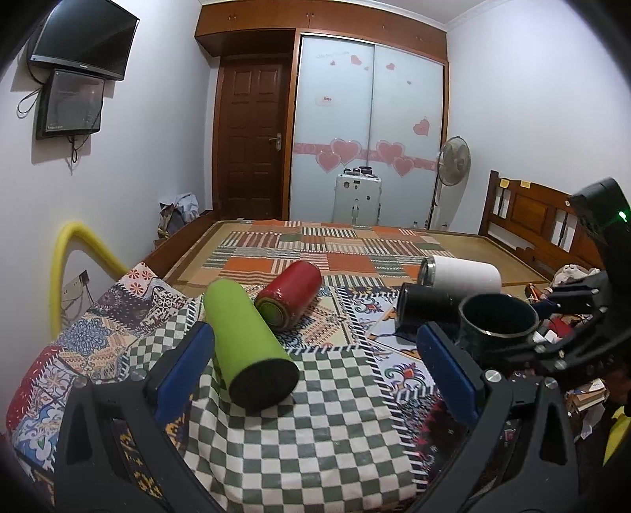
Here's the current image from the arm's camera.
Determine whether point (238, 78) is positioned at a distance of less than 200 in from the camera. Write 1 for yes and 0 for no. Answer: 1
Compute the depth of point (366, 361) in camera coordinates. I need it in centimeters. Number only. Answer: 25.7
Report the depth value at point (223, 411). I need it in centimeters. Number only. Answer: 17.5
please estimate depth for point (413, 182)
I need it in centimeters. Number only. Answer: 219.2
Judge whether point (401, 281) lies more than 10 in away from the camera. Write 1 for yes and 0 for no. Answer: 1
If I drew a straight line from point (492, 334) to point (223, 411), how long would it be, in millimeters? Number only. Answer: 228
